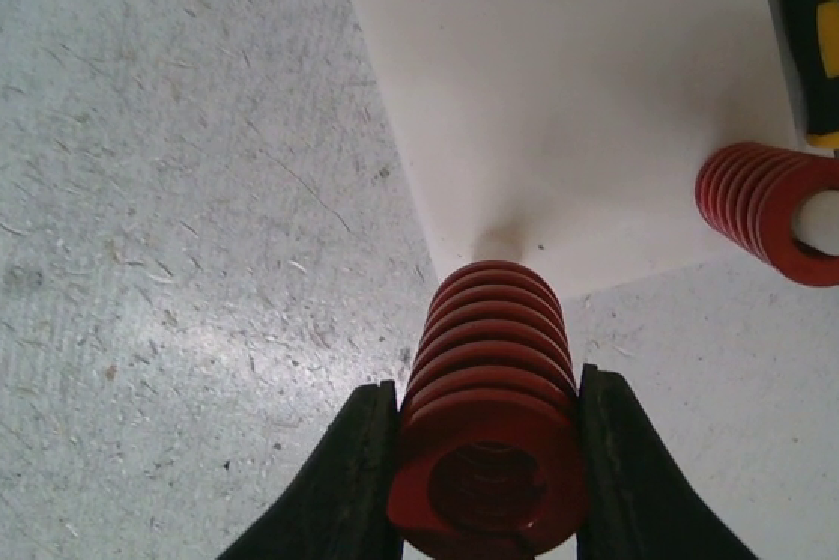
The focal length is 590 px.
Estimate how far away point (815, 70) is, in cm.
17.7
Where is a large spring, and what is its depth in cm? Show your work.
Pixel: (487, 493)
Endpoints: (402, 415), (575, 415)
Size in the image = 575 − 402 = 173 px
Real size ≈ 2.6 cm
Distance = focal length × real size ÷ size in the image = 590 × 2.6 ÷ 173 = 8.9 cm
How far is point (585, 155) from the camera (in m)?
0.19
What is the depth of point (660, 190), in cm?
18.6
